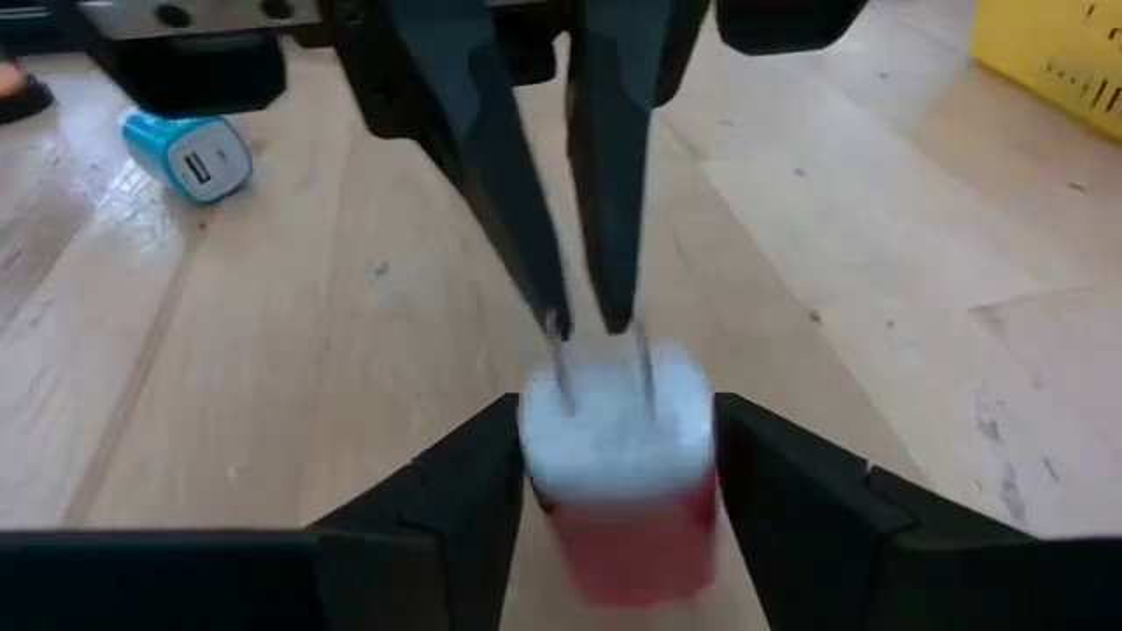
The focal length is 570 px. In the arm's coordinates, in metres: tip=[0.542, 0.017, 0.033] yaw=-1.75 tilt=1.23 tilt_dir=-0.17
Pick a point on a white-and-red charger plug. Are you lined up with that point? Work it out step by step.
White-and-red charger plug: pixel (617, 460)
Where the gripper would land if it went straight down: (618, 415)
Offset right in the picture ≈ -0.001 m
Offset up in the picture ≈ -0.021 m
Picture right, in the arm's axes = (cos(yaw), sin(yaw)) = (cos(-1.75), sin(-1.75)) = (-0.178, -0.984)
Picture up, in the arm's axes = (-sin(yaw), cos(yaw)) = (0.984, -0.178)
Move = offset right × picture right + offset up × picture up = -0.001 × (-0.178, -0.984) + (-0.021) × (0.984, -0.178) = (-0.020, 0.005) m
Goal = tip + move = (0.542, 0.017) + (-0.020, 0.005) = (0.522, 0.022) m
Distance to move = √((-0.020)² + 0.005²) = 0.021 m
Lined up (within 0.02 m)? 0.021 ≥ 0.02, so no
